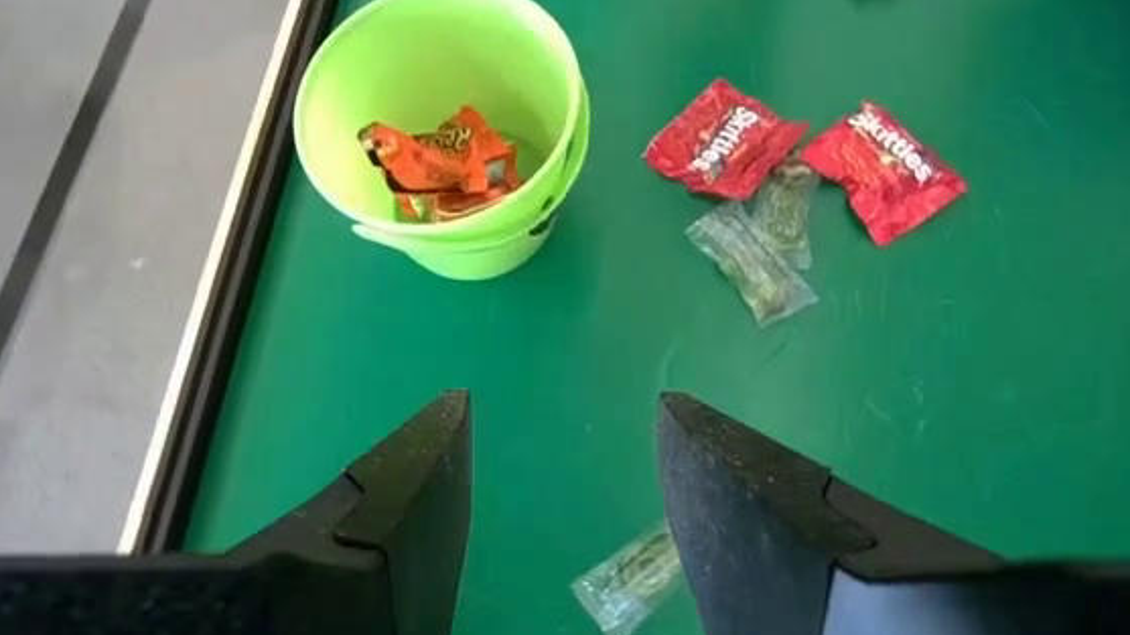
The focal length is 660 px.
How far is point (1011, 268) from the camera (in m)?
0.375
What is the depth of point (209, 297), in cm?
42.7
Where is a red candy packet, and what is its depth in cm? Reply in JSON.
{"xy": [899, 183], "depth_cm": 38.9}
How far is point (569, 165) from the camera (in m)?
0.333
